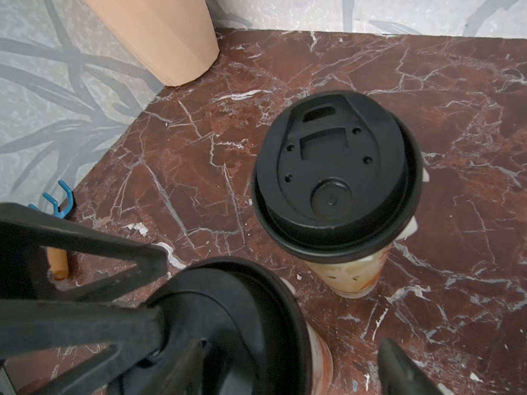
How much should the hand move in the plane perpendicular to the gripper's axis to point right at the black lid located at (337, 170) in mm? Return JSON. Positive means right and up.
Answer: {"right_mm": 22, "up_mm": 48}
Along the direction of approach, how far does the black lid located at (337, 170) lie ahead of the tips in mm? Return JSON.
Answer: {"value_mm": 51}
